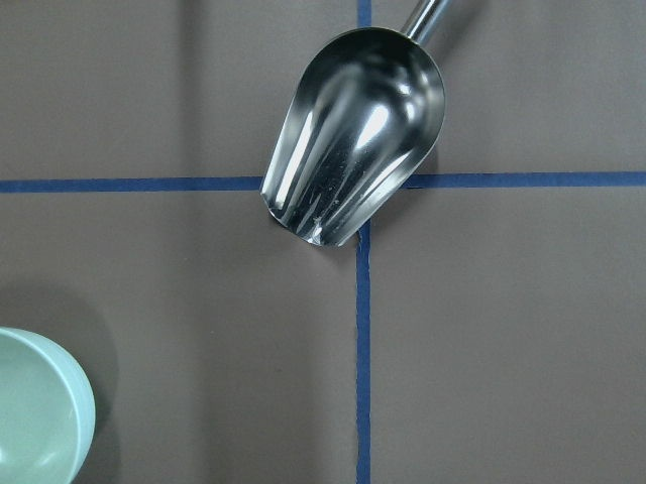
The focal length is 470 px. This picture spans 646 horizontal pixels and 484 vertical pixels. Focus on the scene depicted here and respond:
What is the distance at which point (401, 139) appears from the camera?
1.019 ft

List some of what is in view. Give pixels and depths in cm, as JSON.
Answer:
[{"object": "shiny metal scoop", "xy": [353, 131], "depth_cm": 31.5}]

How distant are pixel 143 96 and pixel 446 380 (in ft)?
1.007

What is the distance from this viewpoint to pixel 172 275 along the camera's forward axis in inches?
13.82

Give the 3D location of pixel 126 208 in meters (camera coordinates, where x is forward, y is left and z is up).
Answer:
(0.354, 0.150, 0.025)

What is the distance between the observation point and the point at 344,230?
32.3 cm

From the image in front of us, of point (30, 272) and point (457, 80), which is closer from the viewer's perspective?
point (457, 80)

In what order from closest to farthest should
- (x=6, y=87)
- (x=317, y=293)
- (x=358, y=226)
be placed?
(x=358, y=226), (x=317, y=293), (x=6, y=87)

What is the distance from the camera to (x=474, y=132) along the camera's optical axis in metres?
0.330

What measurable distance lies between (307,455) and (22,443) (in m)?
0.220

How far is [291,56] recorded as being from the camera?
0.343 meters

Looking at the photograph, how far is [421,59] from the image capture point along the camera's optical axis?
289 millimetres

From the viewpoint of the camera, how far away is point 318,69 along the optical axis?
304 millimetres

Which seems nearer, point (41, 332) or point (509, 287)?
point (509, 287)

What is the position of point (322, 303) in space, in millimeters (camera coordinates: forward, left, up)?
(341, 1, -46)

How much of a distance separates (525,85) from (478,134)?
0.153 ft

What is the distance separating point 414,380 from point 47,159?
32.3cm

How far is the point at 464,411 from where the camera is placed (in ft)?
1.086
